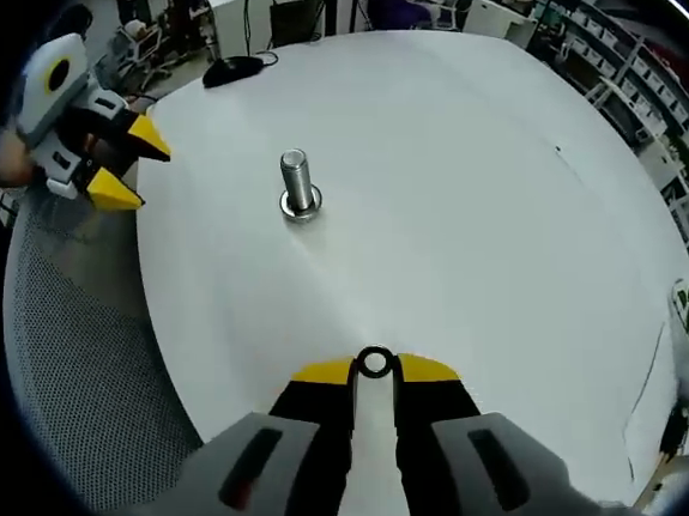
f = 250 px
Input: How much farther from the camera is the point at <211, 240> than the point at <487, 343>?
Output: approx. 3.5 centimetres
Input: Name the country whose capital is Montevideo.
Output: Uruguay
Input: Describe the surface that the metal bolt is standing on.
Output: It is standing on a smooth white tabletop.
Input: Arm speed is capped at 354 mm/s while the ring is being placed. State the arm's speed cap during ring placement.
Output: The arm's speed is capped at 354 mm/s.
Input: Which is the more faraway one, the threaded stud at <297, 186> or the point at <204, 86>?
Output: the point at <204, 86>
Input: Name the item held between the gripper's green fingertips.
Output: A black ring; the fingertips are yellow
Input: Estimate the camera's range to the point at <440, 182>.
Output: approx. 23.9 centimetres
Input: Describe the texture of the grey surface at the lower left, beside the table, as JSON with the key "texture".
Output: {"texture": "mesh"}
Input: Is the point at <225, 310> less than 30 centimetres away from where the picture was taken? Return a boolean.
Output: true
